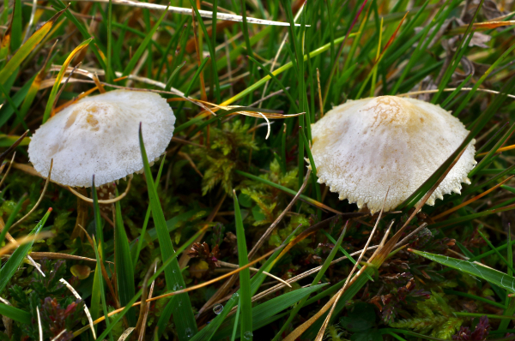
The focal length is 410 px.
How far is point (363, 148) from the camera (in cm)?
9.7
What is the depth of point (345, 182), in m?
0.095
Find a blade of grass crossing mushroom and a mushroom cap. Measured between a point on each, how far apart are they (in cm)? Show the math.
Blade of grass crossing mushroom: pixel (166, 253), depth ≈ 8.3 cm
Mushroom cap: pixel (387, 149), depth ≈ 9.6 cm
Gap across the image ≈ 5.3 cm
Depth gap = 9.6 - 8.3 = 1.3 cm
Straight-line distance = √(gap across the image² + depth gap²) = √(5.3² + 1.3²) = 5.5 cm
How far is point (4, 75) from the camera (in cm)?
11.5
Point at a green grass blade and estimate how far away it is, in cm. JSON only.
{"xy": [123, 264], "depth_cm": 8.6}
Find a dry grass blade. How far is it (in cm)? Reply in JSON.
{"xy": [192, 287], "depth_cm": 7.8}
